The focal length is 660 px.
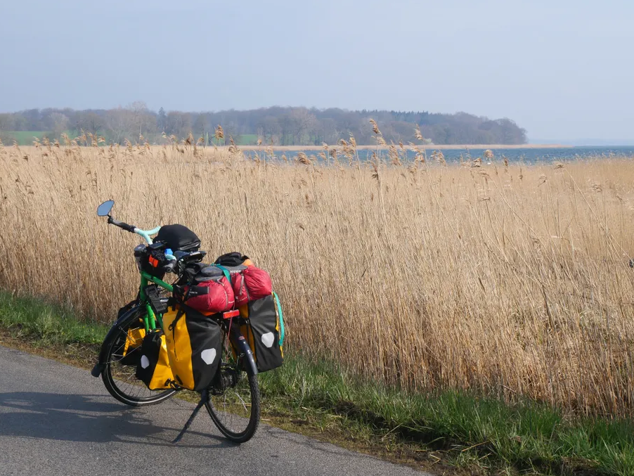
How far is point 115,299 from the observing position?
25.2 feet

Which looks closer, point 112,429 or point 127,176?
point 112,429

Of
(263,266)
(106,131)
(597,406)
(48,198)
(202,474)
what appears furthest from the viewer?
(106,131)

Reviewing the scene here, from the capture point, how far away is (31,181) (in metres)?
9.74

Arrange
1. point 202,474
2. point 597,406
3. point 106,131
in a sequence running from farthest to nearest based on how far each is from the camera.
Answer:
1. point 106,131
2. point 597,406
3. point 202,474

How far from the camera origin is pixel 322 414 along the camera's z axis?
4.85 m

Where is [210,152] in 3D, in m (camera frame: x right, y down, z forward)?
(-1.58, -1.26, 9.75)

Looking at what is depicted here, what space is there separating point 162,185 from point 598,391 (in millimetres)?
6249

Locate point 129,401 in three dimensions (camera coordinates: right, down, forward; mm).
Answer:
(-1428, 1248, 5041)

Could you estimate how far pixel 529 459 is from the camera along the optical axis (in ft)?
13.0

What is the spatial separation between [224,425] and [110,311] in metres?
3.69

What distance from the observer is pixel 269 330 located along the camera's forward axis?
4408mm

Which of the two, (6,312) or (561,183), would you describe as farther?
(561,183)

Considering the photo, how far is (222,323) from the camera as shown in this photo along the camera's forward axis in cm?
440

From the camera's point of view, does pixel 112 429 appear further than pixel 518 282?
No

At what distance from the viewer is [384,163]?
24.5 ft

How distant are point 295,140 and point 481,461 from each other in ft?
28.2

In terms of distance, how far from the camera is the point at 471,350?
5206 mm

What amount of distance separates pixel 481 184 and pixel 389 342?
266cm

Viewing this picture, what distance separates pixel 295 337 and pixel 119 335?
1959 mm

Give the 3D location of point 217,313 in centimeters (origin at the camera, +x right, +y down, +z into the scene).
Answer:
(-64, 48, 423)

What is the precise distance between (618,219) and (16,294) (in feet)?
25.8

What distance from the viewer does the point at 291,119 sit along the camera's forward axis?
43.0ft
